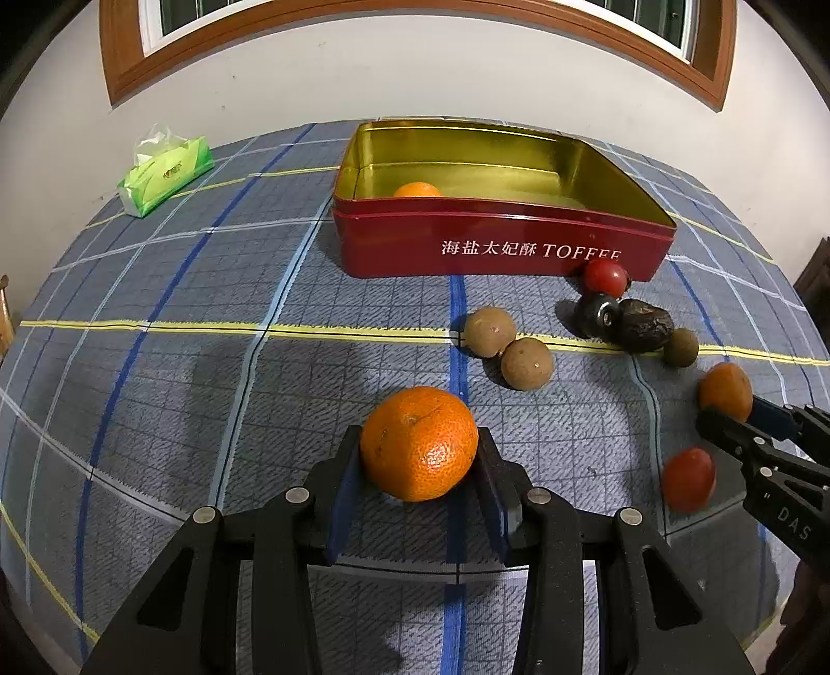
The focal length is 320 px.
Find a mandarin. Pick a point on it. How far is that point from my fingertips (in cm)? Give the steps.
Where the fingertips would meet: at (416, 434), depth ≈ 13.1 cm
Mandarin: at (419, 441), depth ≈ 9.4 cm
Forward = object depth - fingertip depth = 9.4 - 13.1 = -3.7 cm
Right of the fingertips ≈ 0.1 cm
Down from the fingertips ≈ -0.7 cm
Total distance = √(forward² + right² + down²) = √((-3.7)² + 0.1² + (-0.7)²) = 3.8 cm
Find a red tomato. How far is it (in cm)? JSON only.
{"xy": [606, 275], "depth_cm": 16.5}
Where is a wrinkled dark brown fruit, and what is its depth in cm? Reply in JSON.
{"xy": [644, 326], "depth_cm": 14.0}
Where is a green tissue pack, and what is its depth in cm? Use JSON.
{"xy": [182, 165], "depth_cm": 28.6}
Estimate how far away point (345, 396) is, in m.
0.142
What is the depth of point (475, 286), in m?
0.184
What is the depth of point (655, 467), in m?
0.119
